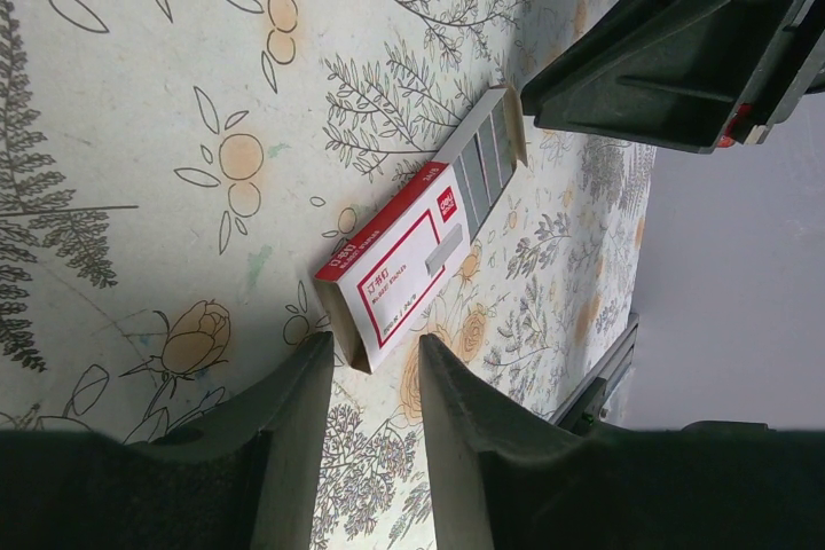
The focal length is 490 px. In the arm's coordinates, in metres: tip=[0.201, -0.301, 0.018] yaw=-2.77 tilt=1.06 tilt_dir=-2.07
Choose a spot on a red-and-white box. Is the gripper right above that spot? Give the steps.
Red-and-white box: pixel (399, 269)
Where the gripper would land: (370, 340)
Gap right in the image ≈ 0.014 m
Gap up in the image ≈ 0.020 m
Image right, in the arm's axes = (cos(yaw), sin(yaw)) = (cos(-2.77), sin(-2.77)) = (-0.932, -0.363)
Image up, in the arm's axes = (-sin(yaw), cos(yaw)) = (0.363, -0.932)
Move = gap right × image right + gap up × image up = 0.014 × (-0.932, -0.363) + 0.020 × (0.363, -0.932) = (-0.006, -0.024) m
Goal = tip + move = (0.201, -0.301) + (-0.006, -0.024) = (0.195, -0.325) m
Length of the move = √((-0.006)² + (-0.024)²) = 0.025 m
Lined up (within 0.02 m)? 0.025 ≥ 0.02, so no
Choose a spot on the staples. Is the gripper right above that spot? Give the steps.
Staples: pixel (482, 160)
Where the gripper would land: (370, 340)
Gap right in the image ≈ 0.074 m
Gap up in the image ≈ 0.052 m
Image right, in the arm's axes = (cos(yaw), sin(yaw)) = (cos(-2.77), sin(-2.77)) = (-0.932, -0.363)
Image up, in the arm's axes = (-sin(yaw), cos(yaw)) = (0.363, -0.932)
Move = gap right × image right + gap up × image up = 0.074 × (-0.932, -0.363) + 0.052 × (0.363, -0.932) = (-0.050, -0.075) m
Goal = tip + move = (0.201, -0.301) + (-0.050, -0.075) = (0.151, -0.376) m
Length of the move = √((-0.050)² + (-0.075)²) = 0.090 m
Lined up (within 0.02 m)? 0.090 ≥ 0.02, so no
